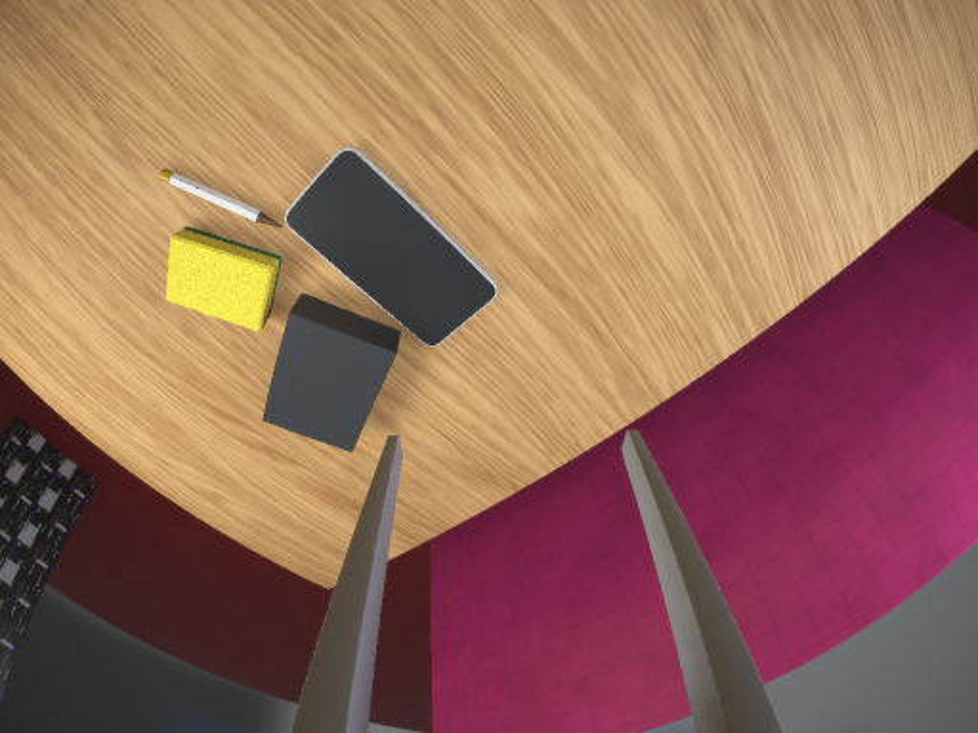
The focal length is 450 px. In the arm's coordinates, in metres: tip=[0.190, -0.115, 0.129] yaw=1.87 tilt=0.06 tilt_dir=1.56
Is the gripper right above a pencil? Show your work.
Pencil: at (214, 197)
Spot straight below the gripper: (478, 233)
Error right in the image ≈ -0.193 m
Error up in the image ≈ 0.048 m
Image right, in the arm's axes = (cos(yaw), sin(yaw)) = (cos(1.87), sin(1.87)) = (-0.295, 0.956)
Image up, in the arm's axes = (-sin(yaw), cos(yaw)) = (-0.956, -0.295)
Move = error right × image right + error up × image up = -0.193 × (-0.295, 0.956) + 0.048 × (-0.956, -0.295) = (0.011, -0.199) m
New position = tip + move = (0.190, -0.115) + (0.011, -0.199) = (0.201, -0.314) m
Distance to move = √(0.011² + (-0.199)²) = 0.199 m
Lined up (within 0.02 m)? 0.199 ≥ 0.02, so no
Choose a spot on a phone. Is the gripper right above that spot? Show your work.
Phone: at (390, 247)
Spot straight below the gripper: (478, 233)
Error right in the image ≈ -0.063 m
Error up in the image ≈ -0.006 m
Image right, in the arm's axes = (cos(yaw), sin(yaw)) = (cos(1.87), sin(1.87)) = (-0.295, 0.956)
Image up, in the arm's axes = (-sin(yaw), cos(yaw)) = (-0.956, -0.295)
Move = error right × image right + error up × image up = -0.063 × (-0.295, 0.956) + (-0.006) × (-0.956, -0.295) = (0.024, -0.058) m
New position = tip + move = (0.190, -0.115) + (0.024, -0.058) = (0.214, -0.173) m
Distance to move = √(0.024² + (-0.058)²) = 0.063 m
Lined up (within 0.02 m)? 0.063 ≥ 0.02, so no
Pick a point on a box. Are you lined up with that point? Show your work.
Box: at (329, 373)
Spot straight below the gripper: (478, 233)
Error right in the image ≈ -0.119 m
Error up in the image ≈ -0.094 m
Image right, in the arm's axes = (cos(yaw), sin(yaw)) = (cos(1.87), sin(1.87)) = (-0.295, 0.956)
Image up, in the arm's axes = (-sin(yaw), cos(yaw)) = (-0.956, -0.295)
Move = error right × image right + error up × image up = -0.119 × (-0.295, 0.956) + (-0.094) × (-0.956, -0.295) = (0.125, -0.086) m
New position = tip + move = (0.190, -0.115) + (0.125, -0.086) = (0.315, -0.201) m
Distance to move = √(0.125² + (-0.086)²) = 0.152 m
Lined up (within 0.02 m)? 0.152 ≥ 0.02, so no
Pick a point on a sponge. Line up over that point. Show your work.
Sponge: at (222, 277)
Spot straight below the gripper: (478, 233)
Error right in the image ≈ -0.194 m
Error up in the image ≈ -0.010 m
Image right, in the arm's axes = (cos(yaw), sin(yaw)) = (cos(1.87), sin(1.87)) = (-0.295, 0.956)
Image up, in the arm's axes = (-sin(yaw), cos(yaw)) = (-0.956, -0.295)
Move = error right × image right + error up × image up = -0.194 × (-0.295, 0.956) + (-0.010) × (-0.956, -0.295) = (0.067, -0.183) m
New position = tip + move = (0.190, -0.115) + (0.067, -0.183) = (0.257, -0.298) m
Distance to move = √(0.067² + (-0.183)²) = 0.195 m
Lined up already (within 0.02 m)? 0.195 ≥ 0.02, so no
